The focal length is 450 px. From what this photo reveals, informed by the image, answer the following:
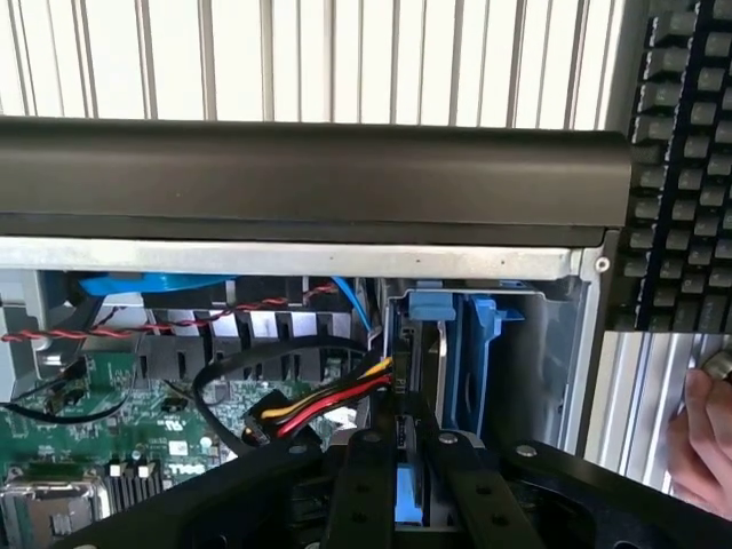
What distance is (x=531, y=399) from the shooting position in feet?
0.692

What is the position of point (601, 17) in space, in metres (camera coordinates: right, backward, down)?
(0.154, -0.291, -0.172)

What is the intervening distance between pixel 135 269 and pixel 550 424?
0.175 meters

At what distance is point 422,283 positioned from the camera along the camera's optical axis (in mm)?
173

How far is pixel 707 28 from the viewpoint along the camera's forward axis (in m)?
0.259

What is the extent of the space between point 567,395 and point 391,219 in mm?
98

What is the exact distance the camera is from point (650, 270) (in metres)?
0.297

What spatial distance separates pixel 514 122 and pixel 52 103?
31.3cm

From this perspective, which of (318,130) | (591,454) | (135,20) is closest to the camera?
(318,130)

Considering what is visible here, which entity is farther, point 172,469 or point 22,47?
point 172,469

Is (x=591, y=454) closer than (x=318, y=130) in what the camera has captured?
No

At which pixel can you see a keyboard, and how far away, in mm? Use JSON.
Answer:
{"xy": [686, 172], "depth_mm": 278}

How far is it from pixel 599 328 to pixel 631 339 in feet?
0.742

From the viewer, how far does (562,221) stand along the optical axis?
0.145 metres

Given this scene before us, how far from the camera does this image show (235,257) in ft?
0.489

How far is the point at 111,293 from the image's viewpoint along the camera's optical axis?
171 mm

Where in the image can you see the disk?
[410,493]

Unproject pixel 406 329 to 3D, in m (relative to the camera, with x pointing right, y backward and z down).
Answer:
(0.016, -0.176, 0.020)

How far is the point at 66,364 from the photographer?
17.3 centimetres
